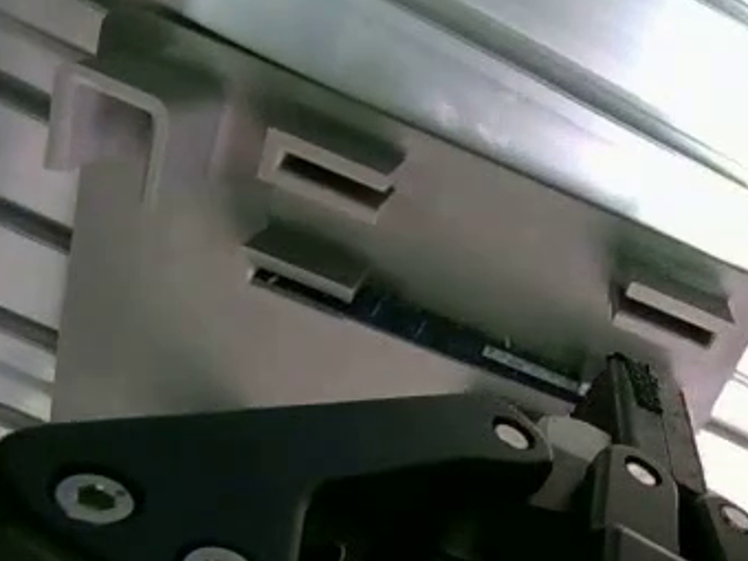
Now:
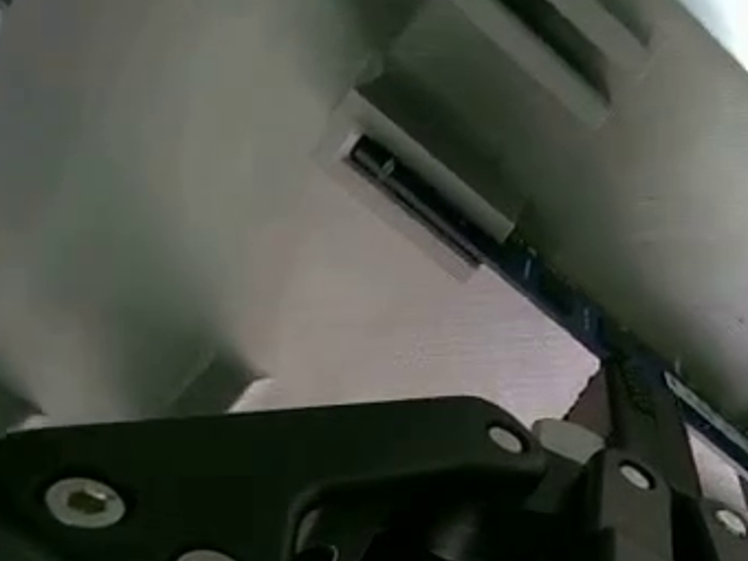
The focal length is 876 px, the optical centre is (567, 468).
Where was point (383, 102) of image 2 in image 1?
[262, 246]
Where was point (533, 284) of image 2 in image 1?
[379, 320]
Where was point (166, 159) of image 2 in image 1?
[171, 310]
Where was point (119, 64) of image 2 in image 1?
[131, 266]
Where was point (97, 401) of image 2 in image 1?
hidden
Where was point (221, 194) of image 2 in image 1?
[207, 320]
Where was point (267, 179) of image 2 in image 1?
[228, 304]
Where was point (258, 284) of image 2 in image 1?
[245, 367]
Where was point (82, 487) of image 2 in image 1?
on the gripper
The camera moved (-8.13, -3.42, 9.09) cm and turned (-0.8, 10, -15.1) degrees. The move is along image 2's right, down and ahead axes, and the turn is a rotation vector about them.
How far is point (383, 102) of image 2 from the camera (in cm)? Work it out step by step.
Match in image 1: (262, 246)
Lens distortion: small
Without the rotation = (262, 246) rotated by (0.8, -10, 15.1) degrees = (156, 117)
Parallax in x = 156 - 383 = -227 px
Pixels from centre = 156 - 567 = -411 px
Depth = (focal length * move right - pixels from centre * move ahead) / parallax = (876 * (-8.13) - (-411) * 9.09) / (-227) = (-7121.88 - (-3735.99)) / (-227) = -3385.89 / (-227) = 14.9 cm
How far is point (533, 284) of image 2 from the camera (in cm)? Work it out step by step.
Match in image 1: (379, 320)
Lens distortion: small
Without the rotation = (379, 320) rotated by (0.8, -10, 15.1) degrees = (263, 233)
Parallax in x = 263 - 533 = -270 px
Pixels from centre = 263 - 567 = -304 px
Depth = (focal length * move right - pixels from centre * move ahead) / parallax = (876 * (-8.13) - (-304) * 9.09) / (-270) = (-7121.88 - (-2763.36)) / (-270) = -4358.52 / (-270) = 16.1 cm
